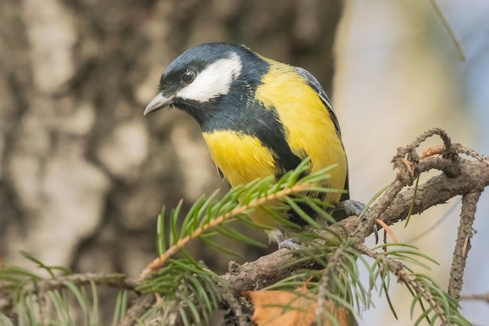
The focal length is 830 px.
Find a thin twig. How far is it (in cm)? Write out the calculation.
Location: (80, 281)
Edge pixels: (22, 288), (133, 281)
Apparent size = √((133 - 22)² + (288 - 281)²) = 111 px
Real size ≈ 3.2 cm
Depth = focal length × real size / apparent size = 830 × 3.2 / 111 = 23.9 cm
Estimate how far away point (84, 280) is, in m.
0.24
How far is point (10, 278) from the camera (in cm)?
23.3
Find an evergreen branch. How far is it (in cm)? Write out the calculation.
Location: (216, 223)
Edge pixels: (138, 277), (308, 182)
Apparent size = √((308 - 138)² + (277 - 182)²) = 195 px
Real size ≈ 6.0 cm
Depth = focal length × real size / apparent size = 830 × 6.0 / 195 = 25.5 cm
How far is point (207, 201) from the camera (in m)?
0.25
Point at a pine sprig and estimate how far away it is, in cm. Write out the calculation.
Location: (235, 209)
Edge pixels: (138, 278), (333, 166)
Apparent size = √((333 - 138)² + (278 - 166)²) = 225 px
Real size ≈ 6.9 cm
Depth = focal length × real size / apparent size = 830 × 6.9 / 225 = 25.5 cm
